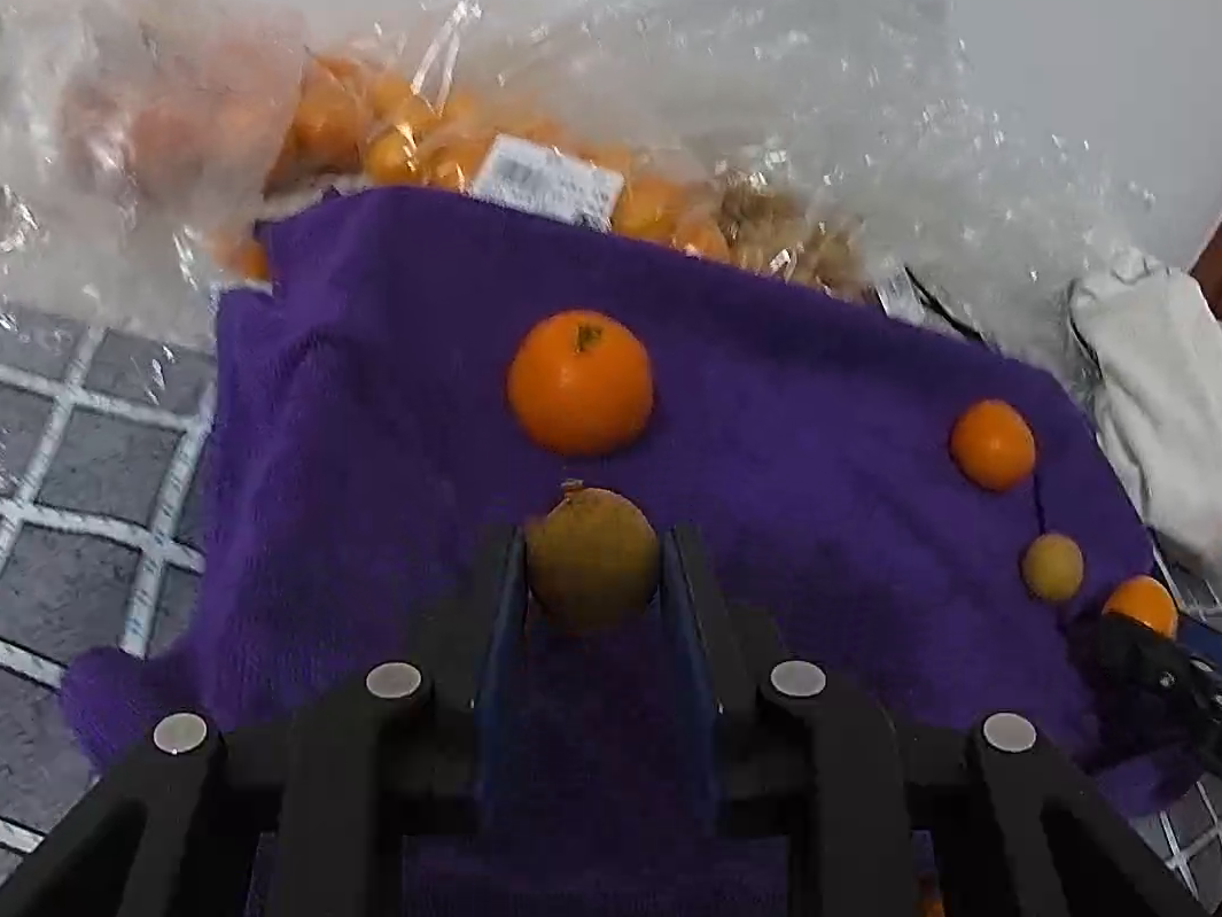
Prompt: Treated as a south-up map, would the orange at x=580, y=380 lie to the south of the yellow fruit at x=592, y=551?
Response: yes

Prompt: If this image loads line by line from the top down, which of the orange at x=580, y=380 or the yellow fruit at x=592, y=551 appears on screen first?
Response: the orange

